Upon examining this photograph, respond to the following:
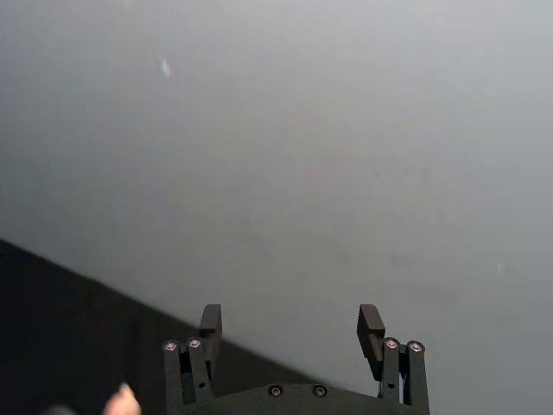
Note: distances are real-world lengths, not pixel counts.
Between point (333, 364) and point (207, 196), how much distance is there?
0.28 m

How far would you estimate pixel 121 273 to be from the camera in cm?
56.0

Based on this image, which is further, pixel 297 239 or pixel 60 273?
pixel 60 273

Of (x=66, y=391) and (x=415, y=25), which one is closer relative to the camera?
(x=415, y=25)

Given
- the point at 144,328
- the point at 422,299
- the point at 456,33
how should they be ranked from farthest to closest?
the point at 144,328, the point at 422,299, the point at 456,33

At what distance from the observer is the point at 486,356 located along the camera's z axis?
1.186 ft

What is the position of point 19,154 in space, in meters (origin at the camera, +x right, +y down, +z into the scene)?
(-0.464, -0.097, 0.613)

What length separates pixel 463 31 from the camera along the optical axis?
316mm

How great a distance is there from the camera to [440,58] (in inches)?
12.88

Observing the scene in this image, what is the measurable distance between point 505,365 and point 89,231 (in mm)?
613

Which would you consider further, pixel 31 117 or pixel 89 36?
pixel 31 117

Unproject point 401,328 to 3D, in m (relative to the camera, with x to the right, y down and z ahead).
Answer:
(0.146, 0.140, 0.392)

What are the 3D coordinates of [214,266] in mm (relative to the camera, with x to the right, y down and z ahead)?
(-85, 84, 483)

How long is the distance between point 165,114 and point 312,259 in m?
0.28

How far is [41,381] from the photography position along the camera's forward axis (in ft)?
1.26

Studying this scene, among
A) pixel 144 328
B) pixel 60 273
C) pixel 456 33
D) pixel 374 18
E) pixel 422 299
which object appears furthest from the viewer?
pixel 60 273

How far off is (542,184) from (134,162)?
0.50 metres

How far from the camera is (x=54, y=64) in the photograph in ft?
1.76

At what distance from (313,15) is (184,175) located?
0.851 ft

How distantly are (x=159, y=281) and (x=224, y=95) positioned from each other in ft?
0.98

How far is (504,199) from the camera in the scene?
328 millimetres

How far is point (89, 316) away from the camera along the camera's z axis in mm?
484

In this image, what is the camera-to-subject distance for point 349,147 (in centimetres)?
37.8
